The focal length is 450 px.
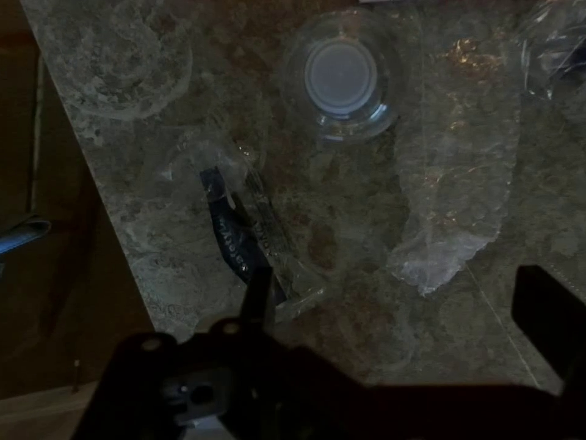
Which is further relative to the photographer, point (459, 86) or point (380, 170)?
point (380, 170)

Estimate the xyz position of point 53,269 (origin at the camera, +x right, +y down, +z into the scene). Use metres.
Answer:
(-0.562, 0.116, 1.076)

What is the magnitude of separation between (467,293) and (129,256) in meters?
0.313

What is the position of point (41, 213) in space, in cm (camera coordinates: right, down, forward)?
(-54.8, -1.4, 100.5)

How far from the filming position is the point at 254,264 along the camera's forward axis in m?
0.352

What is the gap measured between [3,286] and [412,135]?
1.126 metres

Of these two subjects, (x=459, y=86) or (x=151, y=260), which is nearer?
(x=459, y=86)

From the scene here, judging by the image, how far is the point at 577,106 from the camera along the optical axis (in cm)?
33.3

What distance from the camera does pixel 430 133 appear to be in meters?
0.330

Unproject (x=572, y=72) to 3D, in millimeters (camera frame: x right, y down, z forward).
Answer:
(205, -108, 321)

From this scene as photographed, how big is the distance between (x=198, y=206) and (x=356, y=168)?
143 mm

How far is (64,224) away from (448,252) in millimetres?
935

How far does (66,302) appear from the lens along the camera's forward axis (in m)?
1.099

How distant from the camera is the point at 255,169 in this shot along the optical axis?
0.386m

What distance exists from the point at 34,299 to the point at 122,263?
0.260 m

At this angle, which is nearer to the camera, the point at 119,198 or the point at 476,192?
the point at 476,192

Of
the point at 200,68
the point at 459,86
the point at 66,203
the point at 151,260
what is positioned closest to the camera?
the point at 459,86

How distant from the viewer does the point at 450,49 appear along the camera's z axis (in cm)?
31.7

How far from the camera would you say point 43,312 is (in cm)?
111.6

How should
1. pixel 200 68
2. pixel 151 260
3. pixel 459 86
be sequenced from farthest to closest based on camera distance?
pixel 151 260
pixel 200 68
pixel 459 86

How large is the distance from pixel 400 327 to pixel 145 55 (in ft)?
1.067

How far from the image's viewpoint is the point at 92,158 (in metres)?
0.403

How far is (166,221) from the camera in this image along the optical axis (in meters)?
0.410
